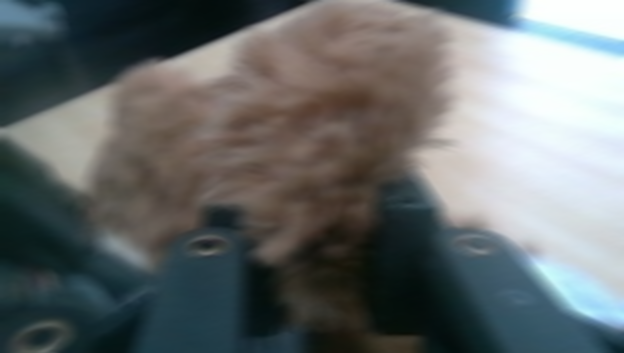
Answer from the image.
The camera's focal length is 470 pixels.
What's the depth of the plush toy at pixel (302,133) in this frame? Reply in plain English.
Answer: It's roughly 85 millimetres from the lens.
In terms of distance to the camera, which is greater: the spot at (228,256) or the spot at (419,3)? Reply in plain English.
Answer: The spot at (419,3), I'd say.
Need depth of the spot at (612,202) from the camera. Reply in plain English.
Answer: The camera is 298 millimetres from the spot at (612,202).
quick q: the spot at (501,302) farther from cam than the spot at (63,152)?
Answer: no
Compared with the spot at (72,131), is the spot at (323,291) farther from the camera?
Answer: no
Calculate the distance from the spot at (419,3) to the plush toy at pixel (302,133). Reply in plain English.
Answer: Straight line: 1603 millimetres.
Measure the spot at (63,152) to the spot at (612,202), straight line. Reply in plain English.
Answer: Estimated: 406 millimetres.
